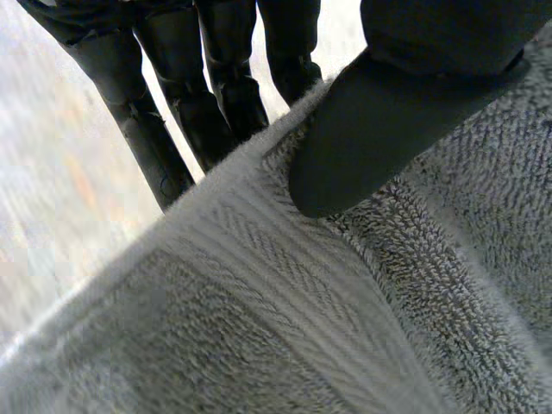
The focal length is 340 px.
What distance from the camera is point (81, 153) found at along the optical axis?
590 millimetres

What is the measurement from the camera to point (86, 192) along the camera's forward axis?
22.89 inches

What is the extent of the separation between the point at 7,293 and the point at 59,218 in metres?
0.14

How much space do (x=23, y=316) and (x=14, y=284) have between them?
0.06m

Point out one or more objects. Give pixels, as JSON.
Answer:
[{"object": "towel", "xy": [285, 319]}]

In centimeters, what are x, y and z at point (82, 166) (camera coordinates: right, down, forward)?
(-33.9, -7.7, 58.7)

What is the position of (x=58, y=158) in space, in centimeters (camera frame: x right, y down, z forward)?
(-37.9, -9.0, 58.2)

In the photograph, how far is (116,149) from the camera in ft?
1.97

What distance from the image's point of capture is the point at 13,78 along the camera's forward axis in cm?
58.8

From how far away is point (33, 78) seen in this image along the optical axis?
594 millimetres

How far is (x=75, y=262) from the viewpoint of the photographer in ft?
1.84

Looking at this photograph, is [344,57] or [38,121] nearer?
[38,121]

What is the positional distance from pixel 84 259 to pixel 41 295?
3.33 inches

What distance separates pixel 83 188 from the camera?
0.58 meters

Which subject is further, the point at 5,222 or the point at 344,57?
the point at 344,57

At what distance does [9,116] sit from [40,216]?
184 mm

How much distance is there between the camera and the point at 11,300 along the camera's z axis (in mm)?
537
